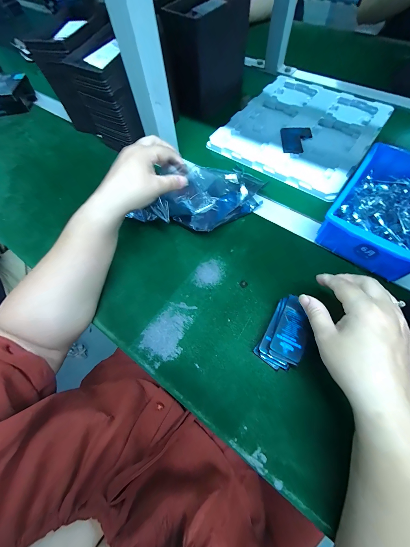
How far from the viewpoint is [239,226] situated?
14.04 inches

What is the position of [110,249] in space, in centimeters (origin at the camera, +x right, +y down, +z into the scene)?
(-12.4, -3.1, 27.7)

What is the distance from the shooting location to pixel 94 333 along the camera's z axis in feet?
3.492

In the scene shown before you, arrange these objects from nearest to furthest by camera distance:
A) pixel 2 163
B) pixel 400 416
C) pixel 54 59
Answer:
1. pixel 400 416
2. pixel 54 59
3. pixel 2 163

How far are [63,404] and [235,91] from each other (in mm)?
725

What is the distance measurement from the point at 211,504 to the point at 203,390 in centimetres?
9.9

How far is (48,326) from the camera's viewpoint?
0.271 metres

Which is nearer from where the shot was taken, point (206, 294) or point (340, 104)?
point (206, 294)

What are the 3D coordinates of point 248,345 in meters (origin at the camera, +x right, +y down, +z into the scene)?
(0.056, 0.093, 0.273)

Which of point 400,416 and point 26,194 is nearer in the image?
point 400,416

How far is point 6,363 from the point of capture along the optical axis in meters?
0.220

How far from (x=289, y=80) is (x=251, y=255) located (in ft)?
1.741

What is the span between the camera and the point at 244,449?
0.227 m

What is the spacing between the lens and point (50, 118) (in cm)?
53.1

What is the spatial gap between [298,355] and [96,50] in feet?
1.892

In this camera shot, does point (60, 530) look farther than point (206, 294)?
No

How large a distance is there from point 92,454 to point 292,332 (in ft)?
0.774

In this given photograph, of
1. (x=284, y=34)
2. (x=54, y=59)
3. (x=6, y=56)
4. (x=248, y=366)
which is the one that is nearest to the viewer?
(x=248, y=366)

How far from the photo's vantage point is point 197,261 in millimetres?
332

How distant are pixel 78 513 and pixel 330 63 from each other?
113.1cm

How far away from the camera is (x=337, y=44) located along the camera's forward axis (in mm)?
674

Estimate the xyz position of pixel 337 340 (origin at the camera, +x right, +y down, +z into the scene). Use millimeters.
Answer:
(114, 58, 183)

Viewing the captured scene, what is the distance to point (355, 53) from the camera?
651mm
